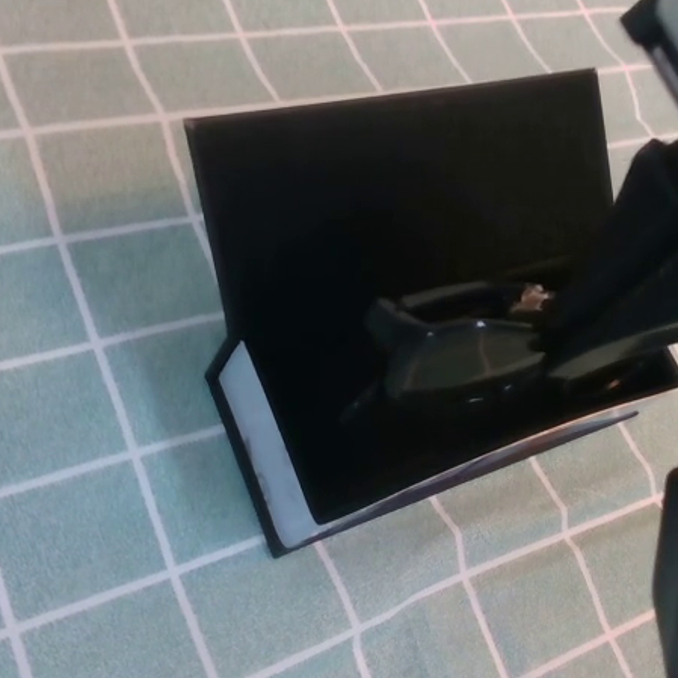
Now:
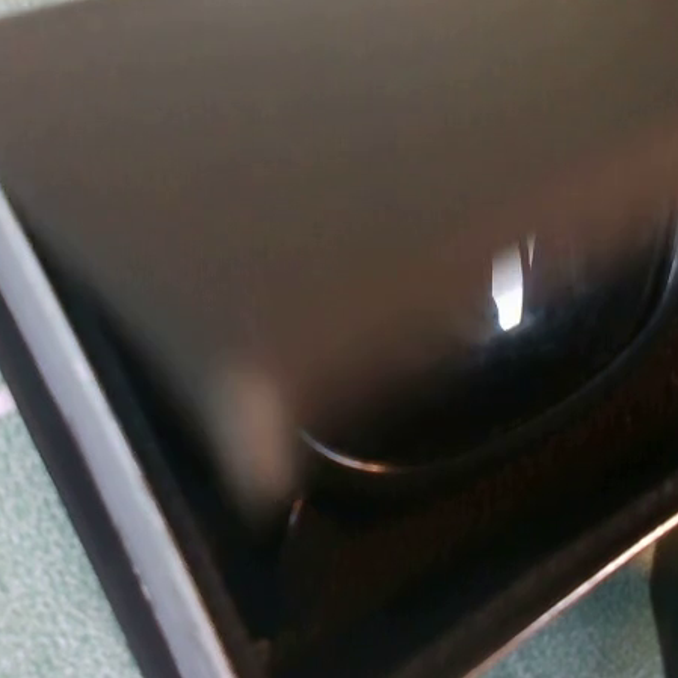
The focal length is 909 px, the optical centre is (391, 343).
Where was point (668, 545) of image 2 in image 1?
on the gripper
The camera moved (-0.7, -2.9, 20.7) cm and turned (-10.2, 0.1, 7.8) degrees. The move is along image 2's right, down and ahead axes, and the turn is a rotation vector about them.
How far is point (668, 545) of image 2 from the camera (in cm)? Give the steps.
Same point in image 1: it moves with the camera, so can't triangulate
Depth: about 10.9 cm
